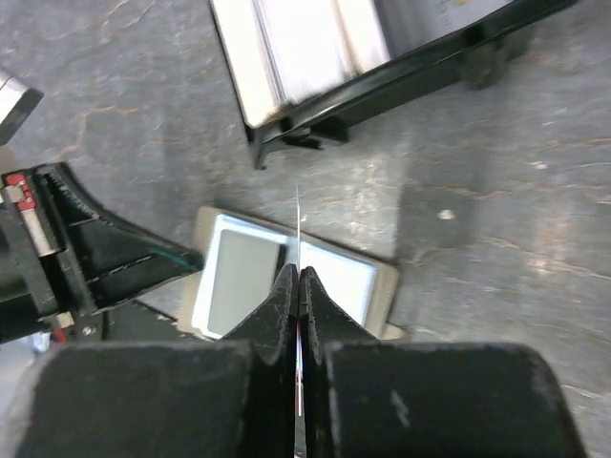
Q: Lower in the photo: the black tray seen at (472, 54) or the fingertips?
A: The fingertips are lower in the photo.
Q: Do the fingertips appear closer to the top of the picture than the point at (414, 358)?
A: Yes.
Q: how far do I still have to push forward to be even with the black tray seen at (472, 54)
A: The black tray seen at (472, 54): 7.2 centimeters.
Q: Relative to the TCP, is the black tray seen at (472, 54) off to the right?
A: yes
